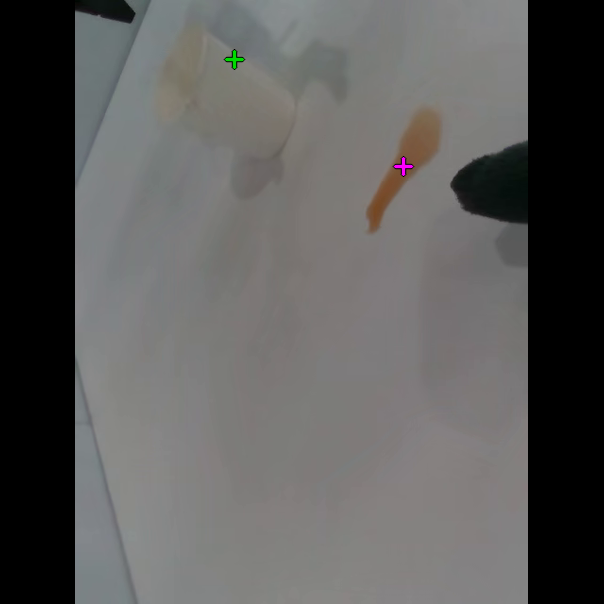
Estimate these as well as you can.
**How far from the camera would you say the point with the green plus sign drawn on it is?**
Its depth is about 37.2 cm.

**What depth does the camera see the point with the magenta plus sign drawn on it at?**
Approximately 31.0 cm.

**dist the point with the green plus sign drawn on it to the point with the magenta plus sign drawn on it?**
That's roughly 14.3 cm.

